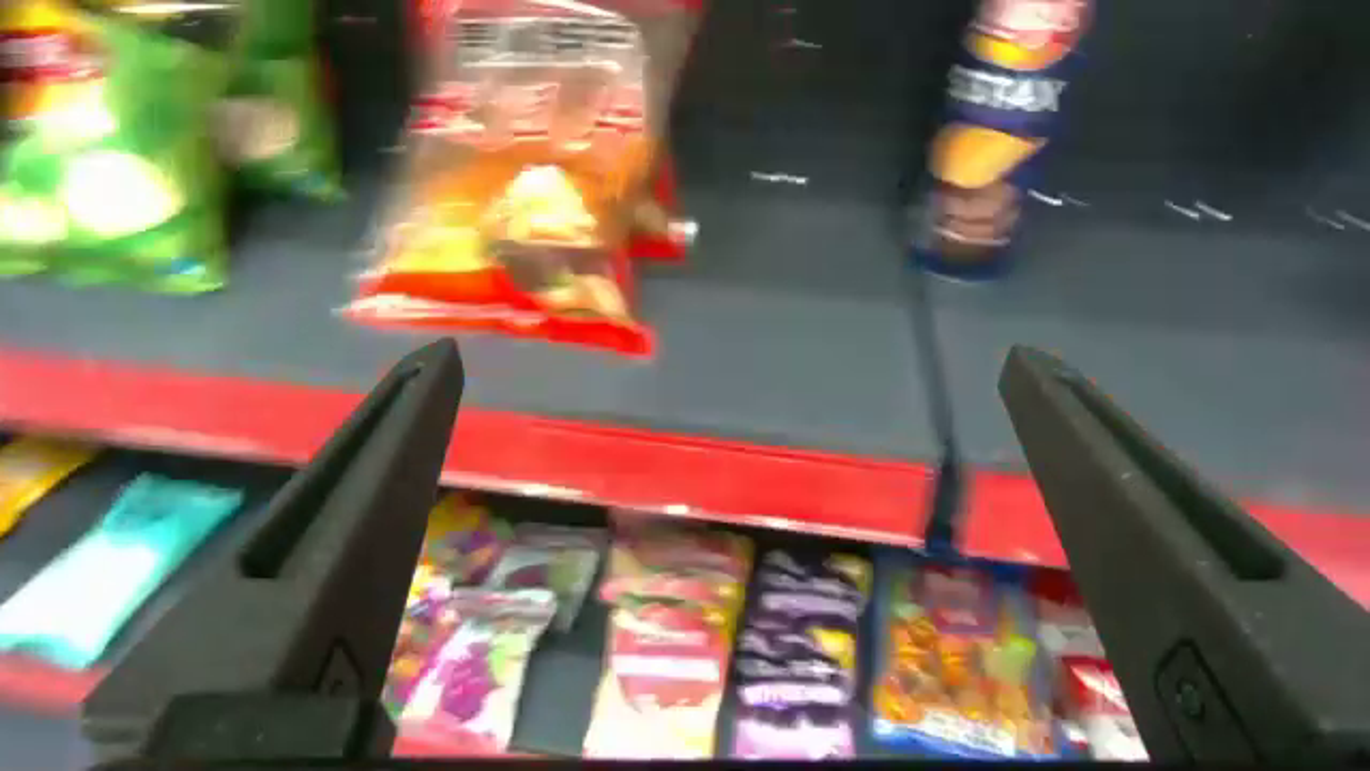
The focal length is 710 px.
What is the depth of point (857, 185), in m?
0.562
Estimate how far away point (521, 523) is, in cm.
83.1
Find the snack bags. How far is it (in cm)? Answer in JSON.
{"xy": [514, 236], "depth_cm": 39.1}
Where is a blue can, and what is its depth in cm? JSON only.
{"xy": [996, 129], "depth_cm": 40.9}
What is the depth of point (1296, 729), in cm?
6.5
